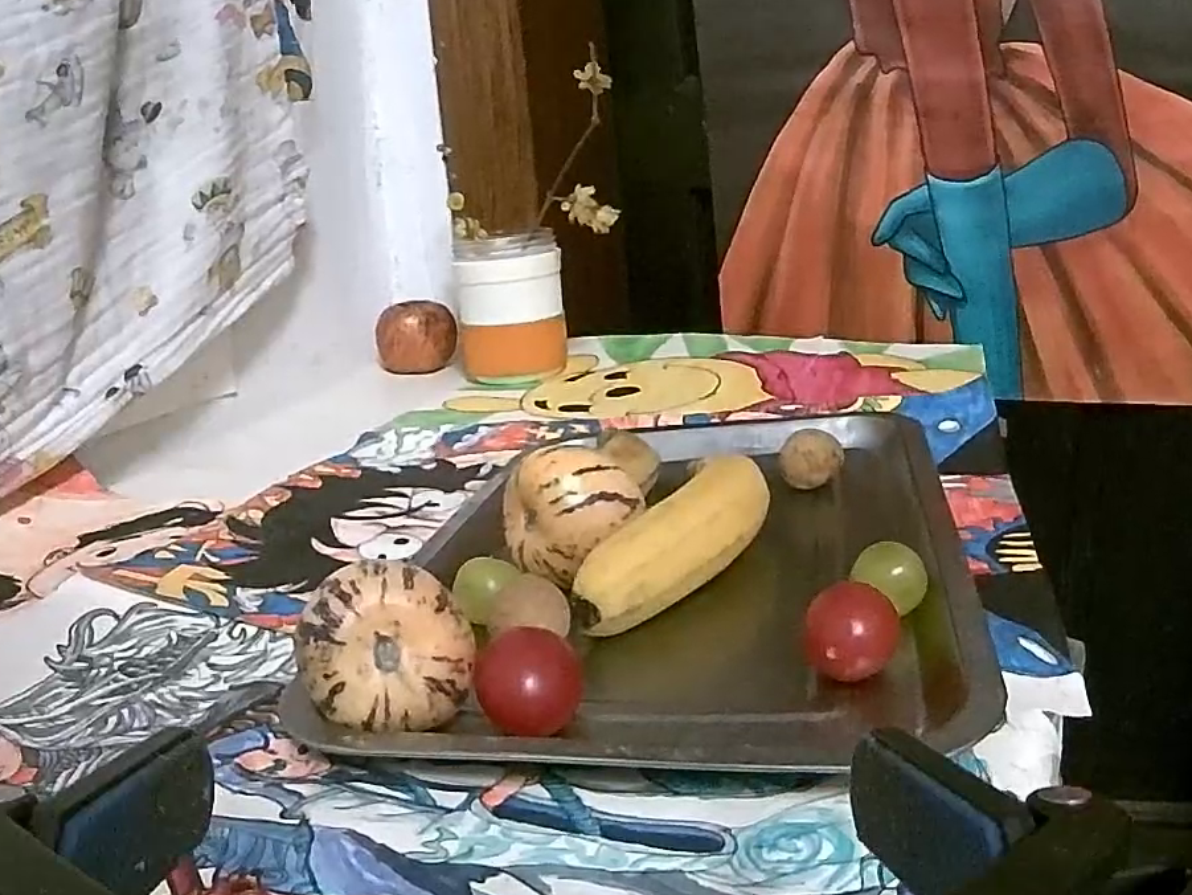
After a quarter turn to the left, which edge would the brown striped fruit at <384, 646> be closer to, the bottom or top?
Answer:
bottom
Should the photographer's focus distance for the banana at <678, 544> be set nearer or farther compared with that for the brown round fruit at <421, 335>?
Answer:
nearer
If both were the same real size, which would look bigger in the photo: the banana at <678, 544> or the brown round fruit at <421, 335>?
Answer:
the banana
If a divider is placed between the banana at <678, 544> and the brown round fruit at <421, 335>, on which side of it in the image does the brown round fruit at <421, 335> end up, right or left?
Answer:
left
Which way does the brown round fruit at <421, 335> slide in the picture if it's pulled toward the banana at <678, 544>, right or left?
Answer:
right
